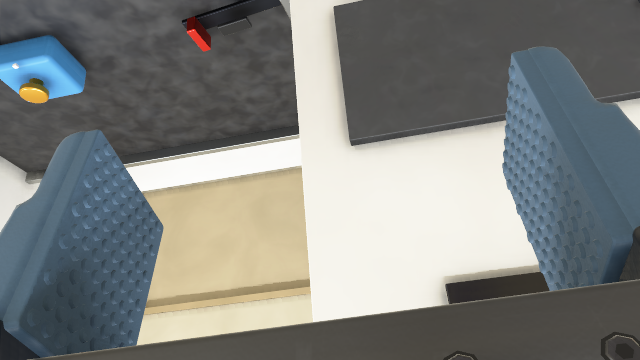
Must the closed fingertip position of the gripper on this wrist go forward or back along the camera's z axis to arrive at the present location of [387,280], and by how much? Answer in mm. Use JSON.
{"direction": "forward", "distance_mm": 432}

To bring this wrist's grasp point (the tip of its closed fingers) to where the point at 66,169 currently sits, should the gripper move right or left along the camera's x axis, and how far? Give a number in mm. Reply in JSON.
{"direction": "left", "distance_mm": 54}

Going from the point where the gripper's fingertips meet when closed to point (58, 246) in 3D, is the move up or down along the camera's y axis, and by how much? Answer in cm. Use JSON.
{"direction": "down", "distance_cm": 2.0}

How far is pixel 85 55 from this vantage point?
1063 millimetres

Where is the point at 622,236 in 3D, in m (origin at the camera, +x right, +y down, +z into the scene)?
(0.044, 0.008, 0.076)

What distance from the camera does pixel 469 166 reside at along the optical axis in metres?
0.601

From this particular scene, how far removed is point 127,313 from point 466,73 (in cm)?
58.7

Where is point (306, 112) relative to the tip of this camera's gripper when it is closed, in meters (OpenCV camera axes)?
(-0.016, -0.081, 0.546)

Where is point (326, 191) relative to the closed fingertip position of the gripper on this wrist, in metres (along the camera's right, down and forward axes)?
(0.010, 0.021, 0.492)

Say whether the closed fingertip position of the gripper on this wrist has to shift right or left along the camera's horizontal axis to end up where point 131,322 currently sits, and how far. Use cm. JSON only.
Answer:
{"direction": "left", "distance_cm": 4.3}

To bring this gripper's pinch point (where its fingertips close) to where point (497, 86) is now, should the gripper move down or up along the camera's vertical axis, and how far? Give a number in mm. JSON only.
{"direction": "up", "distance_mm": 105}

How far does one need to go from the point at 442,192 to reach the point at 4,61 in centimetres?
86.9

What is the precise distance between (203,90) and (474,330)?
3.913 ft

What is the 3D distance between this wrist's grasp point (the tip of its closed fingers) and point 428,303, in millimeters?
451

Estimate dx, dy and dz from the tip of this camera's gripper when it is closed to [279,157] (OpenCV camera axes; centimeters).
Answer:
(-12.9, -6.5, 154.2)

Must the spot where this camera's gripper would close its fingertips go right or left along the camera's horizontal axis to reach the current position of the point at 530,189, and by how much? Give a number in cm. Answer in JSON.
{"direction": "right", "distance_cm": 4.8}

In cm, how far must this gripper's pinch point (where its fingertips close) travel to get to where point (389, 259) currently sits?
45.8

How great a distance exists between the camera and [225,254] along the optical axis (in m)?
3.295

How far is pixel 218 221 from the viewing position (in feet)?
11.170

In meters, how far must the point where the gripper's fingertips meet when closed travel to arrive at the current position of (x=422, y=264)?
0.458
